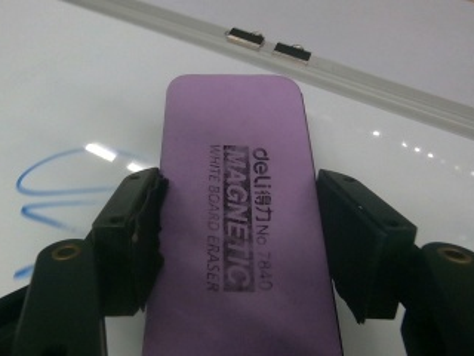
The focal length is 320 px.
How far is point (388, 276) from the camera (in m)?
0.07
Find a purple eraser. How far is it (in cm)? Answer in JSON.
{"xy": [242, 300], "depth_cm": 7.6}
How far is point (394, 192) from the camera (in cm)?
13.2
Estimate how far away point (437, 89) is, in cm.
16.7
